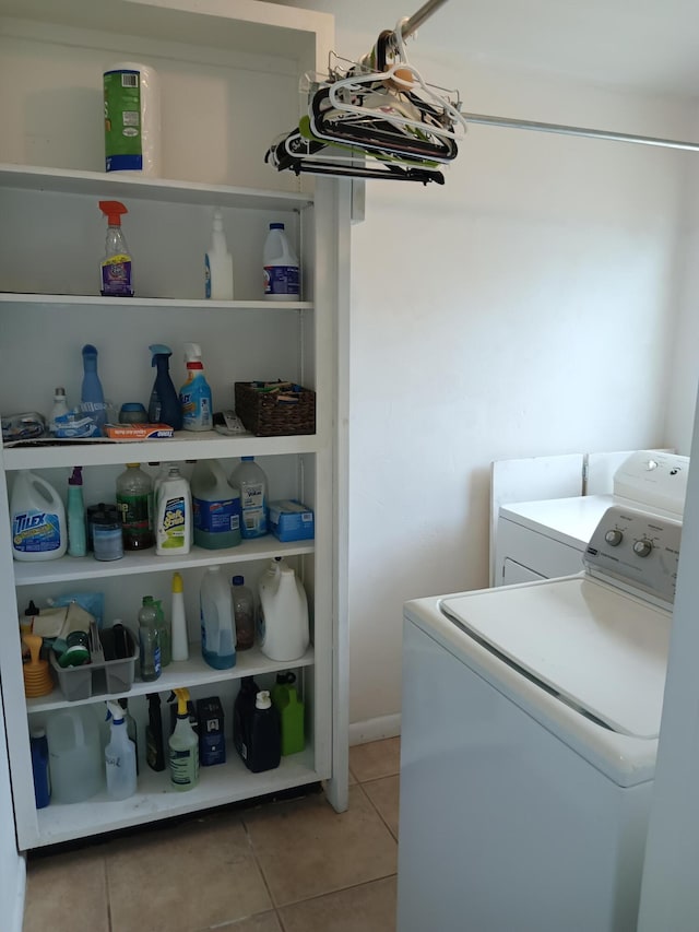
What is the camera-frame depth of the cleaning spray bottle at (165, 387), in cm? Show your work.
Edge pixels: (165, 345), (165, 424)
Physical span across the line of sight ≈ 22.6 cm
Apparent span = 424 - 345 = 79 px
Focal length ≈ 690 px
Depth = focal length × physical span / apparent span = 690 × 22.6 / 79 = 197.4 cm
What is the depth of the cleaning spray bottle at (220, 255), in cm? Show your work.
Edge pixels: (219, 210), (218, 300)
Physical span across the line of sight ≈ 24.9 cm
Apparent span = √((219 - 218)² + (300 - 210)²) = 90 px
Depth = focal length × physical span / apparent span = 690 × 24.9 / 90 = 190.9 cm
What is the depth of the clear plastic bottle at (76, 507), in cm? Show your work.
Edge pixels: (74, 467), (77, 557)
Physical span across the line of sight ≈ 25.2 cm
Apparent span = √((77 - 74)² + (557 - 467)²) = 90 px
Depth = focal length × physical span / apparent span = 690 × 25.2 / 90 = 193.2 cm
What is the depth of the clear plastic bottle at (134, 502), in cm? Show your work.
Edge pixels: (134, 463), (135, 551)
Physical span across the line of sight ≈ 25.1 cm
Apparent span = √((135 - 134)² + (551 - 463)²) = 88 px
Depth = focal length × physical span / apparent span = 690 × 25.1 / 88 = 196.8 cm
